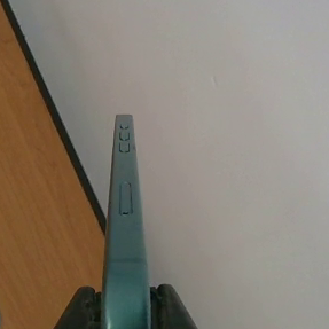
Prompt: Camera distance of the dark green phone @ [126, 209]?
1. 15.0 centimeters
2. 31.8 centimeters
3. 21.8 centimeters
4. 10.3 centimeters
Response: 4.

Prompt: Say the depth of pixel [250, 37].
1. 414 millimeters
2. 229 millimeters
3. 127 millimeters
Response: 1.

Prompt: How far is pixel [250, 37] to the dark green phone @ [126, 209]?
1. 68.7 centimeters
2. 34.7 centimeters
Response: 2.

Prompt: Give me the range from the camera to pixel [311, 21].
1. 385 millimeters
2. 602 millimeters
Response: 1.

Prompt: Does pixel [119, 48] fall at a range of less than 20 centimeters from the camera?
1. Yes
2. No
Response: 2.

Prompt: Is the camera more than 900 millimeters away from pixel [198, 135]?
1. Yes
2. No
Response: 2.

